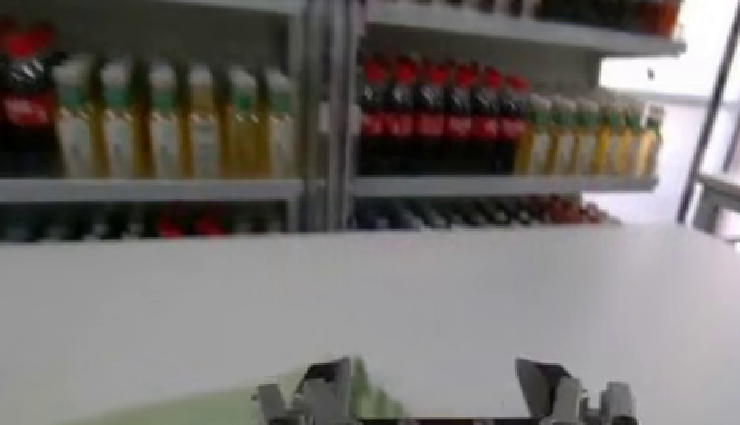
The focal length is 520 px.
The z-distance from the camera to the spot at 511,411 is 36.3 centimeters.
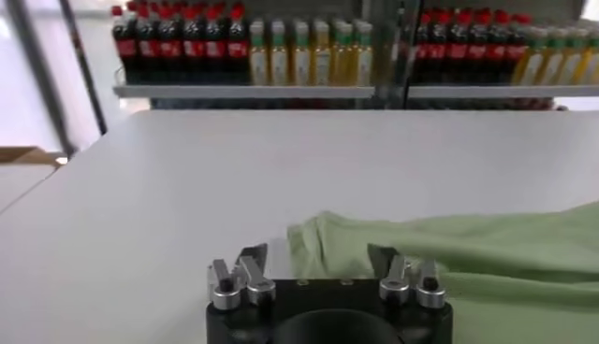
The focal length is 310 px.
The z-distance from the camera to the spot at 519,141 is 52.9 centimeters.
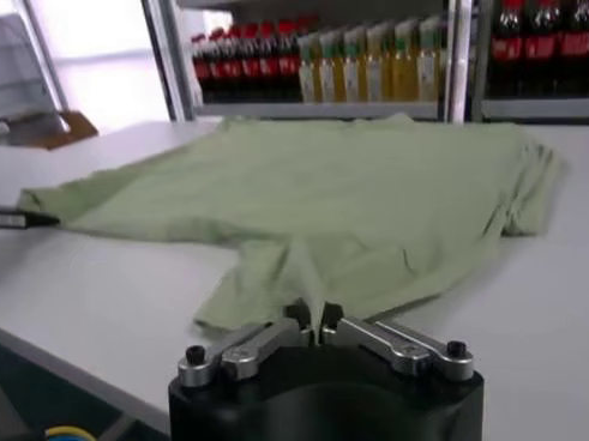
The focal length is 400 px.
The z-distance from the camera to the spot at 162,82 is 138.3 centimeters.
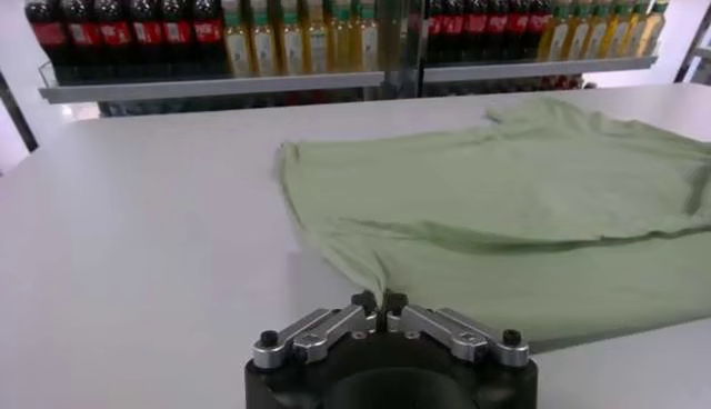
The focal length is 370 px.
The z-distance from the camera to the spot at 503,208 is 35.9 centimeters.
